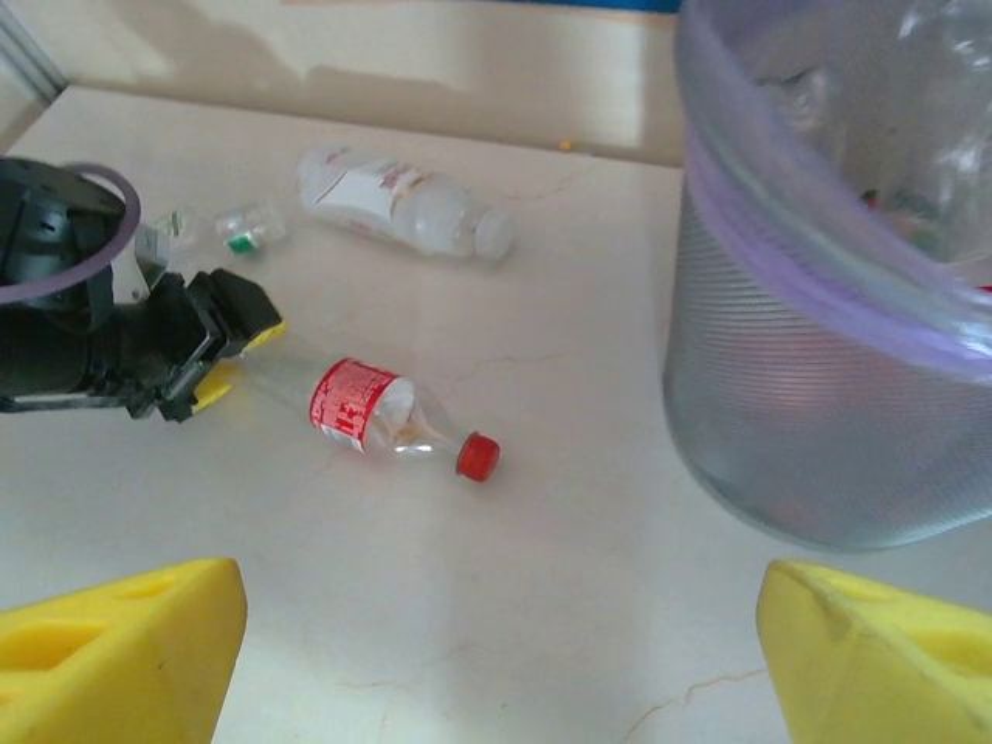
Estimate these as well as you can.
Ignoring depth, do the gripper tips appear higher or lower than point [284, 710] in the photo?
higher
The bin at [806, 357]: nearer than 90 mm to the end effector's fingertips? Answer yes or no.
no
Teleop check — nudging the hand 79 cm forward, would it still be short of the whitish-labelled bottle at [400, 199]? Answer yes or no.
no
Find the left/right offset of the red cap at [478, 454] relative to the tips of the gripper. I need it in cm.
left: 1.4 cm
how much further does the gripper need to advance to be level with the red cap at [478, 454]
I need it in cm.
27.5 cm
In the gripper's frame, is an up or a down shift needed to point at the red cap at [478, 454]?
down
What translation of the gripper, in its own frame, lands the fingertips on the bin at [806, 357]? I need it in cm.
right: 11.3 cm, then down: 2.3 cm, then forward: 13.4 cm
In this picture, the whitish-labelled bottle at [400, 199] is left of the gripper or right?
left
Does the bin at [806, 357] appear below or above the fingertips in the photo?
above
